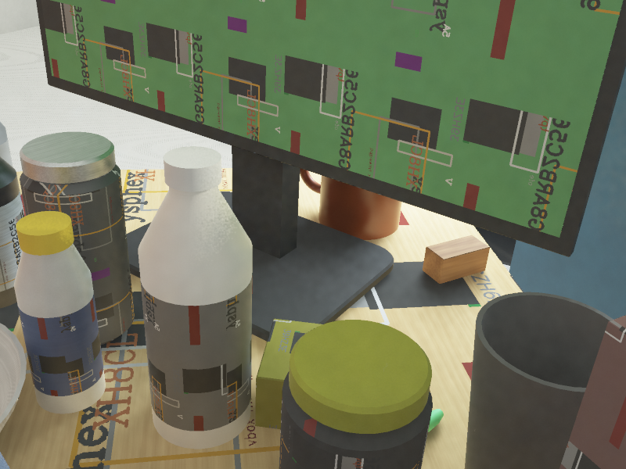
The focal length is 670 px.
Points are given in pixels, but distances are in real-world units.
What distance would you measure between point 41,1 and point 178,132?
7.251 feet

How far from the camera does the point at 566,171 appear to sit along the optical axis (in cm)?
40.4

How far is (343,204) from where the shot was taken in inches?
25.03

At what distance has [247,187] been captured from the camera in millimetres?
580

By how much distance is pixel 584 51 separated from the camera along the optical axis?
373mm

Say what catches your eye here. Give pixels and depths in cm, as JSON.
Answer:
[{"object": "monitor", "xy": [361, 115], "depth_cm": 47.3}, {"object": "block", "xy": [455, 259], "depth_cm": 58.2}, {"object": "bottle", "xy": [197, 306], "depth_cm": 35.8}, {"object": "jar", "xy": [94, 210], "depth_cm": 43.4}]

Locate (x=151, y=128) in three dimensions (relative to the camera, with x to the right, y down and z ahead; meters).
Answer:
(-0.686, -0.450, 2.831)

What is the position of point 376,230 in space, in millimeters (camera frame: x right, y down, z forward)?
(62, -3, 647)

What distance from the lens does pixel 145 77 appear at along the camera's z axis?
0.588m

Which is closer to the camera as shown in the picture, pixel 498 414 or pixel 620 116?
pixel 498 414

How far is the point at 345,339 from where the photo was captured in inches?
12.31

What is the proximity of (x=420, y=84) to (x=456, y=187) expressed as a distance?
2.86 inches

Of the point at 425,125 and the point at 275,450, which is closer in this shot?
the point at 275,450

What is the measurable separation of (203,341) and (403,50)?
22.6 centimetres

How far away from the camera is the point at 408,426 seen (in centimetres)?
28.9

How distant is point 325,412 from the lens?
279 millimetres

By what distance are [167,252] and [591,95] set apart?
9.94 inches

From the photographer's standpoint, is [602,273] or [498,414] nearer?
[498,414]
